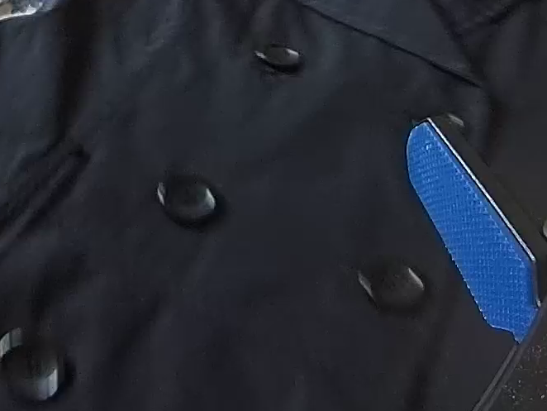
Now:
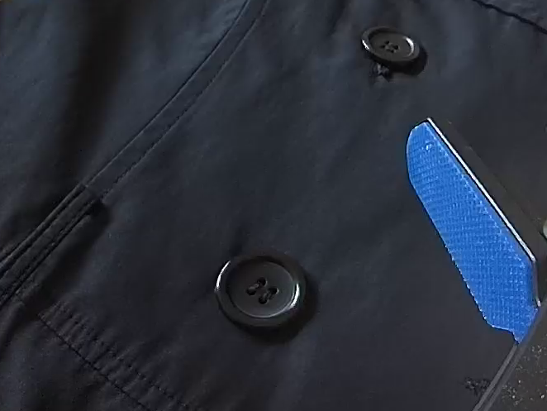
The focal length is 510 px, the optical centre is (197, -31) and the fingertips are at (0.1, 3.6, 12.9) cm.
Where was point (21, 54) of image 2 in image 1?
[21, 56]
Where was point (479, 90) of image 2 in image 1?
[339, 85]
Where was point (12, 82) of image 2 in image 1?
[13, 78]
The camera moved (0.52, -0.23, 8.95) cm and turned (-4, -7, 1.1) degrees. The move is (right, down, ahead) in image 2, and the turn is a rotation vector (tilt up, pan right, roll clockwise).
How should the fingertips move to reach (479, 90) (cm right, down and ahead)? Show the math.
In image 1: (339, 85)
Lens distortion: too large to triangulate
Estimated depth ≈ 15.8 cm
Right of the camera ≈ 10.0 cm
Down from the camera ≈ 4.3 cm
From the fingertips = (right, down, depth) − fingertips = (10.0, 4.3, 15.8) − (0.1, 3.6, 12.9) = (9.9, 0.7, 2.9) cm
If I closed now, would that point be between the fingertips? no
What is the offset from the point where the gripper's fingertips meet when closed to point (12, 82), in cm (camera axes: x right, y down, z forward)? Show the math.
In image 1: (13, 78)
Lens distortion: significant, but it mostly cancels in the depth
Corrected for the turn = (13, 78) rotated by (4, 7, -1.1) degrees = (84, 41)
Parallax in x = 84 − 12 = 72 px
Pixels from centre = 84 − 197 = -113 px
Depth = (focal length × move right − pixels from centre × move ahead) / parallax = (510 × 0.52 − (-113) × 8.95) / 72 = (265.2 − (-1011.35)) / 72 = 1276.55 / 72 = 17.7 cm
Right of the camera ≈ -6.9 cm
Down from the camera ≈ 4.2 cm
From the fingertips = (right, down, depth) − fingertips = (-6.9, 4.2, 17.7) − (0.1, 3.6, 12.9) = (-7.0, 0.6, 4.8) cm
If I closed now, would that point be between the fingertips? no
